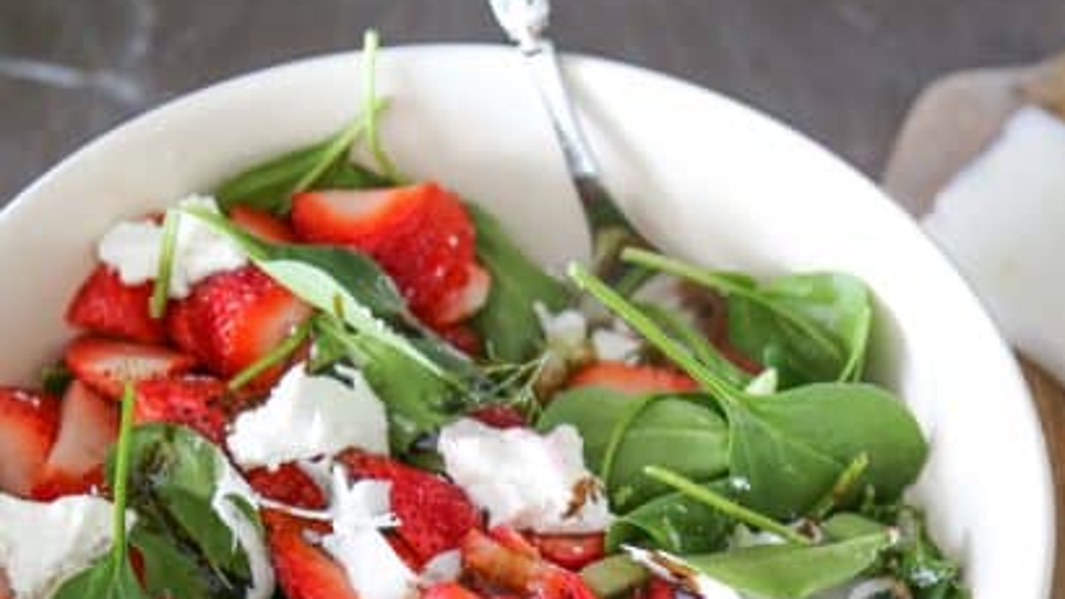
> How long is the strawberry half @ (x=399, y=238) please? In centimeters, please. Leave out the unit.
4.2
